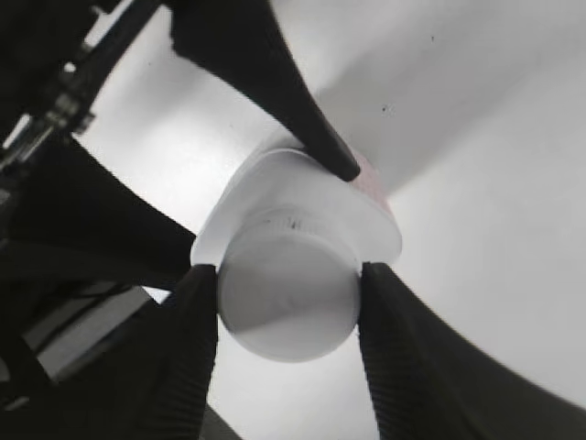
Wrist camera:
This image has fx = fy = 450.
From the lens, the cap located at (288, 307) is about 4.6 in away.
